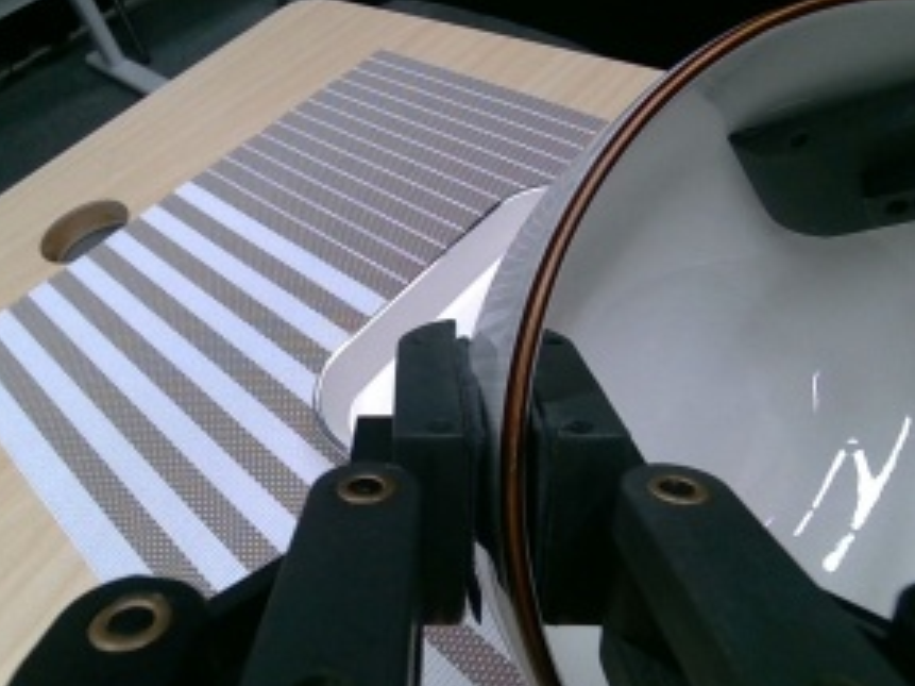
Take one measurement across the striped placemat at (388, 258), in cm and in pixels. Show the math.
Physical size: about 30.0 cm
Edge pixels: (43, 500), (589, 118)
Apparent size = sqrt((589 - 43)^2 + (500 - 118)^2) = 666 px
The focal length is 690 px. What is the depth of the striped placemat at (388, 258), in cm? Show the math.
Depth = focal length * physical size / apparent size = 690 * 30.0 / 666 = 31.1 cm
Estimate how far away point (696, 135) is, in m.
0.101
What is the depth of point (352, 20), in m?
0.467
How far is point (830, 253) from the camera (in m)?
0.124
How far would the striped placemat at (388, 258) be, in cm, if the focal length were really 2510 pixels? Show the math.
Depth = focal length * physical size / apparent size = 2510 * 30.0 / 666 = 113.1 cm
